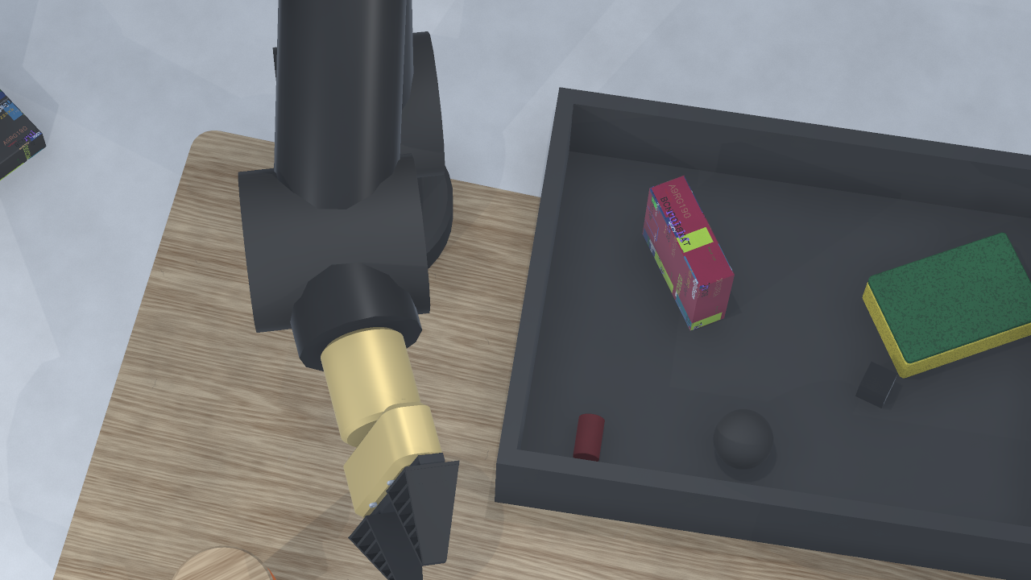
[request] Let me know the depth of the sponge at column 950, row 304. (Unit: meters)
[reply] 1.78 meters
[request] distance camera pixel column 1015, row 559
(Unit: meters)
[reply] 1.69 meters
[request] I need the actual distance from pixel column 1015, row 559 to the sponge at column 950, row 304, not the on-screen one. (Unit: meters)
[reply] 0.20 meters
[request] Let me know the depth of pixel column 262, row 355. (Unit: meters)
[reply] 1.79 meters
[request] What's the camera's distance to the cylinder at column 589, row 437? (Unit: meters)
[reply] 1.74 meters
[request] Compute the depth of the box at column 687, row 253 in camera coordinates. (Unit: meters)
[reply] 1.75 meters
[request] Tell me the distance from the camera to pixel column 380, row 105. (Unit: meters)
[reply] 1.47 meters
[request] In this picture, how far from the camera is pixel column 1018, row 191? (Unit: meters)
[reply] 1.82 meters
